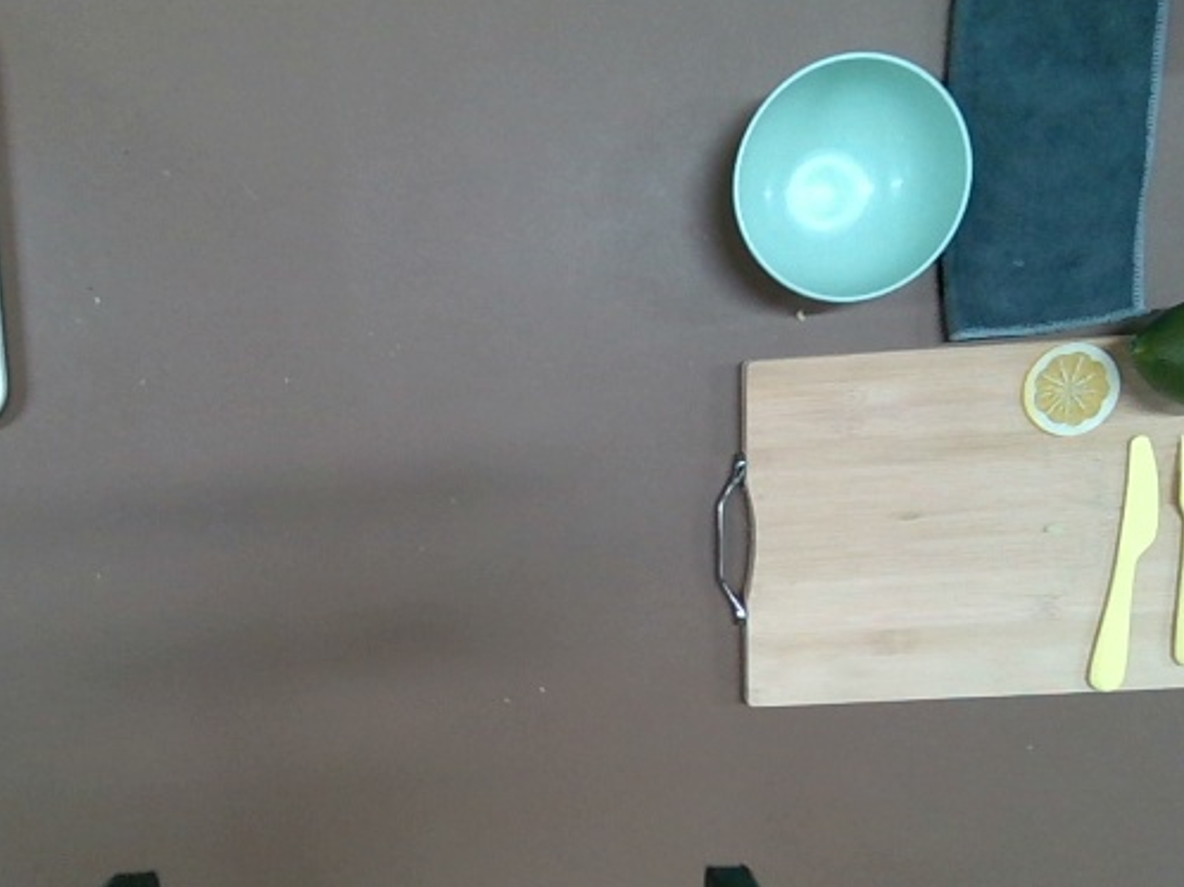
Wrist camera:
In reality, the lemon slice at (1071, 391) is 5.9 cm wide.
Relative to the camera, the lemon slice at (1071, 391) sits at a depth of 57.7 cm.
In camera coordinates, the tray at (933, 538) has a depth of 60.4 cm.
